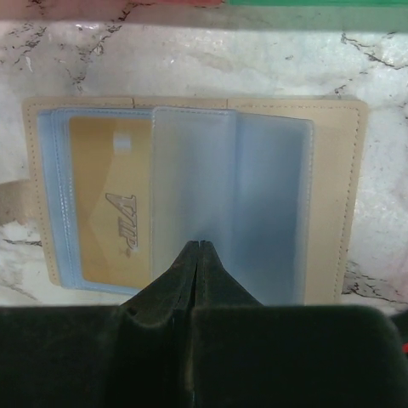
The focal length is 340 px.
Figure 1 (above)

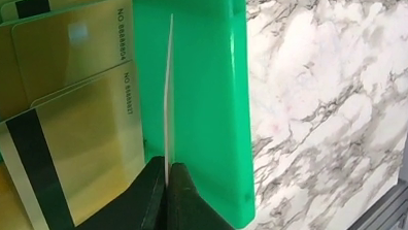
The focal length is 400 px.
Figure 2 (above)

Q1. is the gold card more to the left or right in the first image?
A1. Left

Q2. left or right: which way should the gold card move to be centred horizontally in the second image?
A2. Right

